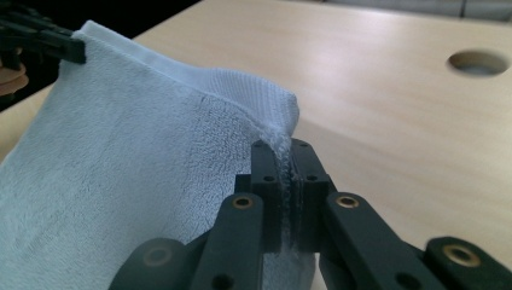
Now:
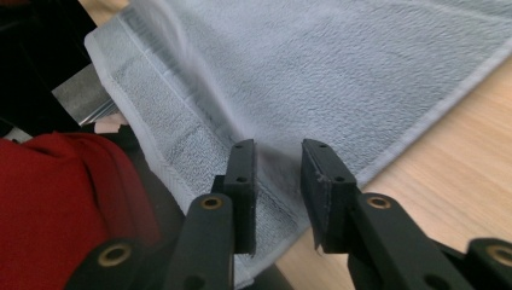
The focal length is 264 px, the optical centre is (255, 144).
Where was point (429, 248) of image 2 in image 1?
on the gripper
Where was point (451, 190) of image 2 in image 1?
out of view
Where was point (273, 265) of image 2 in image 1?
out of view
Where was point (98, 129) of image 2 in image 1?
out of view
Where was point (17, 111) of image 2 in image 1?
out of view
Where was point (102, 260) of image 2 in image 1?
on the gripper
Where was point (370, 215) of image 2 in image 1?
on the gripper
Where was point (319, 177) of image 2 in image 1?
on the gripper
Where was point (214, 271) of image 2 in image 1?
on the gripper
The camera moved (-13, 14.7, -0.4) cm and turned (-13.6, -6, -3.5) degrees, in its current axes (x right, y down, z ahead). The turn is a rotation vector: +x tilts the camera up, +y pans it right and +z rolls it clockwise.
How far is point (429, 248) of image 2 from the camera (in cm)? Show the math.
Same point in image 1: it moves with the camera, so can't triangulate
Depth by eye ≈ 5.5 cm
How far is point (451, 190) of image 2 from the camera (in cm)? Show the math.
Same point in image 1: out of view, so can't triangulate
Depth by eye ≈ 14.8 cm
